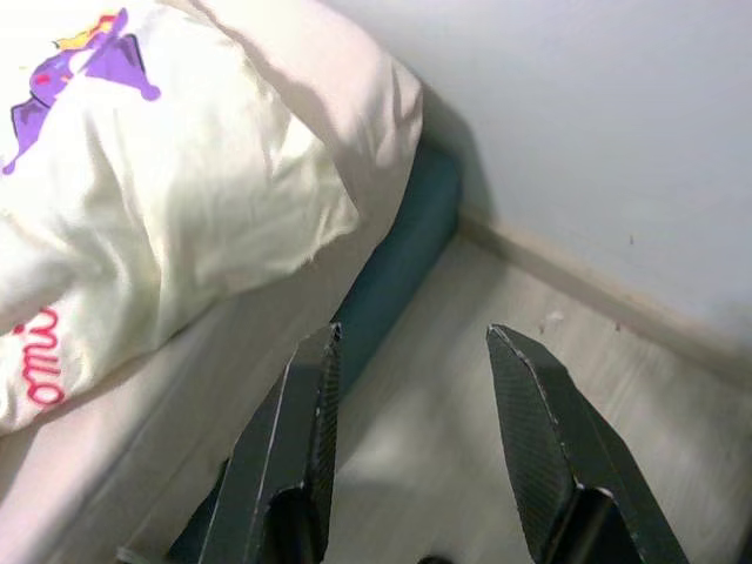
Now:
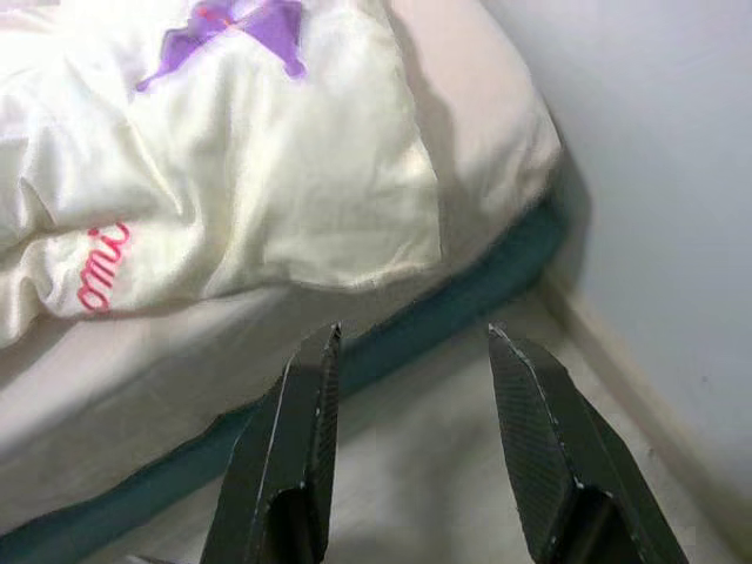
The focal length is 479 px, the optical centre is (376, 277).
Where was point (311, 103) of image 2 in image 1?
[182, 119]
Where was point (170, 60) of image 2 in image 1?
[27, 133]
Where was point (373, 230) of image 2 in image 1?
[288, 212]
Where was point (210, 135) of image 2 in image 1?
[97, 184]
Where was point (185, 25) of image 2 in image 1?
[29, 97]
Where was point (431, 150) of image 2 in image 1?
[309, 123]
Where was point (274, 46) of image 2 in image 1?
[123, 79]
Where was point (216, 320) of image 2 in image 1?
[179, 360]
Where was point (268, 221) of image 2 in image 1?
[188, 243]
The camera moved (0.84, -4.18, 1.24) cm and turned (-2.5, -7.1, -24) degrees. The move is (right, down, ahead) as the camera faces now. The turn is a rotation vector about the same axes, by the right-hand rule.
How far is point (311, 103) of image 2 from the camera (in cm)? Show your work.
In image 1: (182, 119)
Lens distortion: small
With the camera's turn undone = (182, 119) rotated by (2.5, 7.1, 24) degrees = (326, 49)
Shift in y = 49 - 103 = -54 px
Pixels from centre = 49 - 277 = -228 px
Depth = (focal length * move down - pixels from centre * move ahead) / shift = (479 * (-4.18) - (-228) * 1.24) / (-54) = (-2002.22 - (-282.72)) / (-54) = -1719.5 / (-54) = 31.8 cm
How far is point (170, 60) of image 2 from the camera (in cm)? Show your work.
In image 1: (27, 133)
Lens distortion: small
With the camera's turn undone = (27, 133) rotated by (2.5, 7.1, 24) degrees = (189, 9)
Shift in y = 9 - 60 = -51 px
Pixels from centre = 9 - 277 = -268 px
Depth = (focal length * move down - pixels from centre * move ahead) / shift = (479 * (-4.18) - (-268) * 1.24) / (-51) = (-2002.22 - (-332.32)) / (-51) = -1669.9 / (-51) = 32.7 cm
